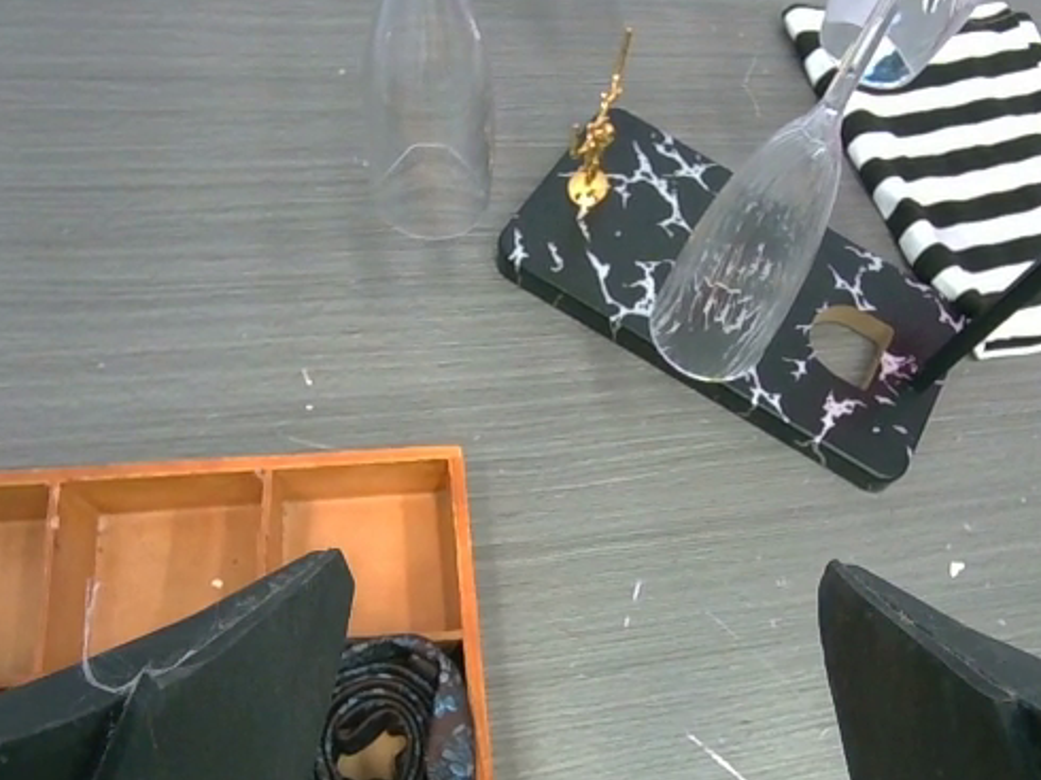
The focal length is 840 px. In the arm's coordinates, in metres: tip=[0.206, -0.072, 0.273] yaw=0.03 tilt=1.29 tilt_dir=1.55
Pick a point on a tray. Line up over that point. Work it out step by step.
Tray: pixel (166, 538)
Going straight down, the gripper lands at: (495, 730)
Error right in the image: about -0.160 m
Error up in the image: about 0.082 m
Image right, in the arm's axes = (cos(yaw), sin(yaw)) = (cos(0.03), sin(0.03)) = (1.000, 0.030)
Image up, in the arm's axes = (-sin(yaw), cos(yaw)) = (-0.030, 1.000)
Move = error right * image right + error up * image up = -0.160 * (1.000, 0.030) + 0.082 * (-0.030, 1.000) = (-0.162, 0.077) m
New position = tip + move = (0.206, -0.072) + (-0.162, 0.077) = (0.044, 0.005) m
Distance to move = sqrt((-0.162)^2 + 0.077^2) = 0.179 m
Lined up before moving (within 0.02 m)? 0.179 >= 0.02, so no
